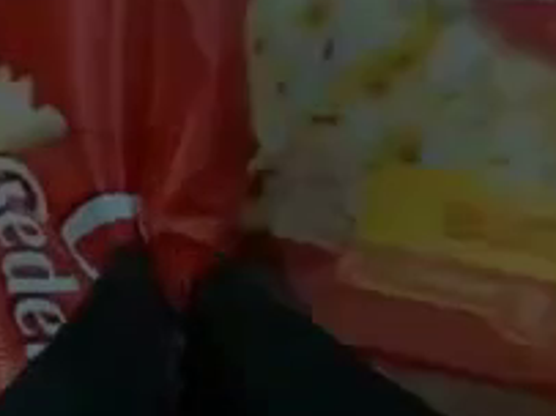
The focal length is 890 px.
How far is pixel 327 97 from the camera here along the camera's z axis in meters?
0.137

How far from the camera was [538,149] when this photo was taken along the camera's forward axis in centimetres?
14.4

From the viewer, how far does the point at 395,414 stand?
7.0 cm

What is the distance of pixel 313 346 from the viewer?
8.2 cm

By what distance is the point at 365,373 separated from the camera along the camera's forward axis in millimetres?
78

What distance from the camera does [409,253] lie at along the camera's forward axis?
5.67 inches

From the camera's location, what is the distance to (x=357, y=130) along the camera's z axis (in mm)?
139

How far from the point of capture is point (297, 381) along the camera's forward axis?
0.075 m

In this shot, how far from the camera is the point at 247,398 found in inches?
2.97
